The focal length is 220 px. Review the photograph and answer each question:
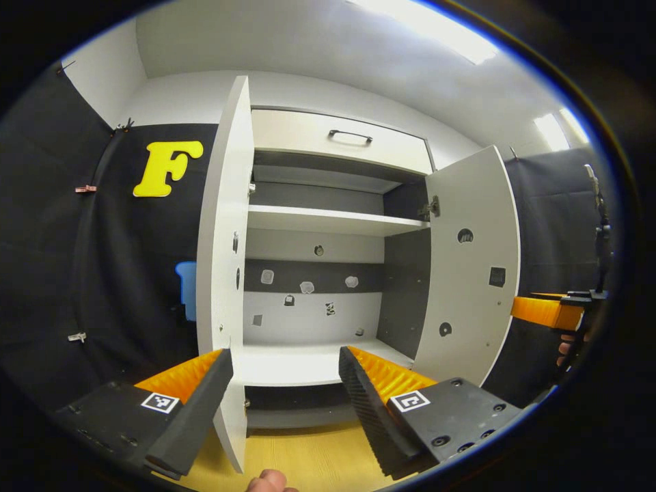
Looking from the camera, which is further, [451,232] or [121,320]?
[121,320]

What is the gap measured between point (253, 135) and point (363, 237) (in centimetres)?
54.7

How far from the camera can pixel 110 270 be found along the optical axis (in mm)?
541

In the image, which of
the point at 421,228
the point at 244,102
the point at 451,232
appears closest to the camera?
the point at 244,102

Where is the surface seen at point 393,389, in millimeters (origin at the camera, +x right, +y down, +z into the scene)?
(36, 76, 82)

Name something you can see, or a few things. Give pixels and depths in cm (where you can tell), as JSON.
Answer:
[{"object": "white shoe cabinet", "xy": [326, 222]}, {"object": "shut drawer", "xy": [350, 137], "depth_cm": 51.1}]

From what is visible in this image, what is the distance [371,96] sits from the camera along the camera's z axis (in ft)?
5.993

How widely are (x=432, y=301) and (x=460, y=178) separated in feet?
1.164

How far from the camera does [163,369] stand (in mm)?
607

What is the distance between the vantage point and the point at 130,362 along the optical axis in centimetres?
53.1

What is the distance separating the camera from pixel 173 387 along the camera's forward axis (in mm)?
67

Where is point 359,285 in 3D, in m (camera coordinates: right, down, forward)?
(0.120, 0.166, 0.805)

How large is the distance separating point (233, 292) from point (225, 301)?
0.060 metres

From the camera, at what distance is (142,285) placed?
2.011 feet

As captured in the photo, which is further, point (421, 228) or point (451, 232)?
point (421, 228)

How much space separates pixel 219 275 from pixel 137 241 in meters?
0.746

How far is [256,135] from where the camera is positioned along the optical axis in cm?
43.9

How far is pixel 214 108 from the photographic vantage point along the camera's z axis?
2.746 feet
